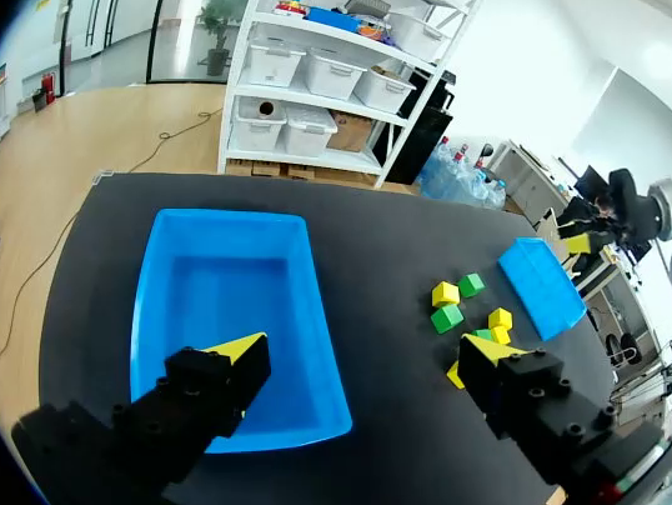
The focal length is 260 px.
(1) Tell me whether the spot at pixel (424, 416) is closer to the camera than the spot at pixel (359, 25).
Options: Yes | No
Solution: Yes
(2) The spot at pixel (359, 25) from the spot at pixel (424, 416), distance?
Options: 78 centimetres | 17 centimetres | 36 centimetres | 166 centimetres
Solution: 166 centimetres
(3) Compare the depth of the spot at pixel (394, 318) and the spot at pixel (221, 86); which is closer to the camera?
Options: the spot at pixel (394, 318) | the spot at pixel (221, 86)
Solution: the spot at pixel (394, 318)
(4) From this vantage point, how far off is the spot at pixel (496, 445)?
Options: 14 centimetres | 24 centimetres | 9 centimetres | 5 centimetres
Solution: 24 centimetres
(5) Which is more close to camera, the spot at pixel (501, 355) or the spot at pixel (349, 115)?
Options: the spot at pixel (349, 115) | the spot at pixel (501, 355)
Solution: the spot at pixel (501, 355)
